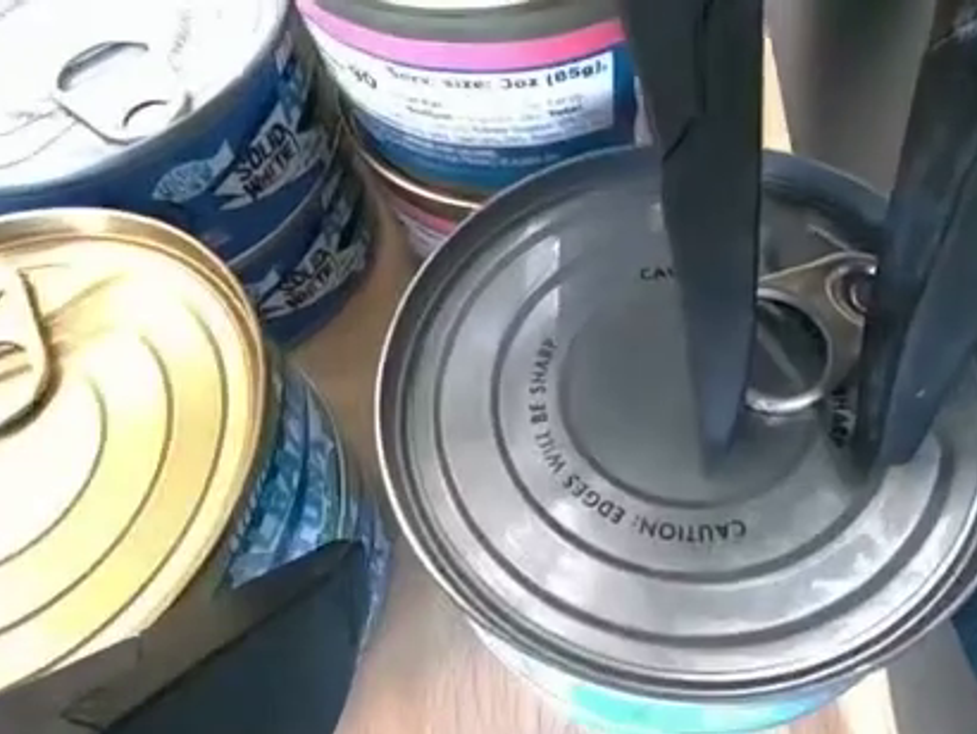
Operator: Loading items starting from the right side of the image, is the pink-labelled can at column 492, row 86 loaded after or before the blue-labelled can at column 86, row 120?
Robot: Before
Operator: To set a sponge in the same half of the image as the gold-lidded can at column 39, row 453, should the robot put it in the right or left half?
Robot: Left
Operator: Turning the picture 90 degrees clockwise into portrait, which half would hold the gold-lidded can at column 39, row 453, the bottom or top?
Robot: Top
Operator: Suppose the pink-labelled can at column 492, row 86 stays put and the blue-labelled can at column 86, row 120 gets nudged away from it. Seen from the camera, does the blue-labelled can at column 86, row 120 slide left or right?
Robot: Left
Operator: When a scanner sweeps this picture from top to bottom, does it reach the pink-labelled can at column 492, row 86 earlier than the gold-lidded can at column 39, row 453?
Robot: Yes
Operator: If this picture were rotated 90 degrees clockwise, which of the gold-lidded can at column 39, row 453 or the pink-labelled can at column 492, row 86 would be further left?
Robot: The gold-lidded can
